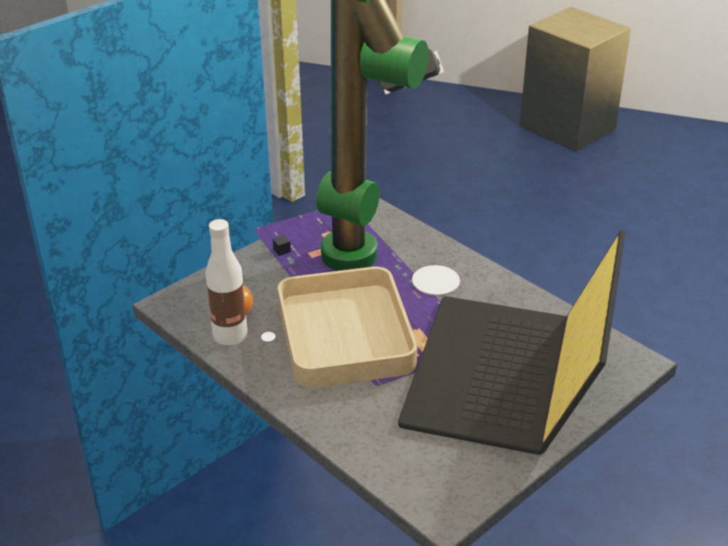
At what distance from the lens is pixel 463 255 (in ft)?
6.741

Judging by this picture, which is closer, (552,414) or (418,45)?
(552,414)

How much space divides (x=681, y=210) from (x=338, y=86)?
230.7 cm

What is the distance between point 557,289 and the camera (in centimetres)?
343.7

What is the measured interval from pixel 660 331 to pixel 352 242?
1591 millimetres

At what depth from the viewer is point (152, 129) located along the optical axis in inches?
87.10

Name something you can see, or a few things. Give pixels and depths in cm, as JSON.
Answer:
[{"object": "bottle", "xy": [225, 288], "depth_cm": 177.4}, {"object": "tray", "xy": [345, 327], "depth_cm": 187.8}]

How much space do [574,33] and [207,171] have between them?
6.776 feet

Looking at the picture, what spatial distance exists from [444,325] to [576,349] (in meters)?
0.269

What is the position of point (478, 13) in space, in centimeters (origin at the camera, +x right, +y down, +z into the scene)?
(47.1, -106.7, 438.7)

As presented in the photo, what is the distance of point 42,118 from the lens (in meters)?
2.016

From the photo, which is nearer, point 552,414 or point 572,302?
point 552,414

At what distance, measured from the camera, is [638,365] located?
1798 mm

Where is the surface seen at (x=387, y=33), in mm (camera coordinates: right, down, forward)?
(39, -393, 1751)

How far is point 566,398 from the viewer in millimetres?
1598

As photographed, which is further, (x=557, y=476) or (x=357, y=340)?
(x=557, y=476)

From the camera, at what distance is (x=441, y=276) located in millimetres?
1994

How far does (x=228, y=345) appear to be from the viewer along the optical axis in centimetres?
184.6
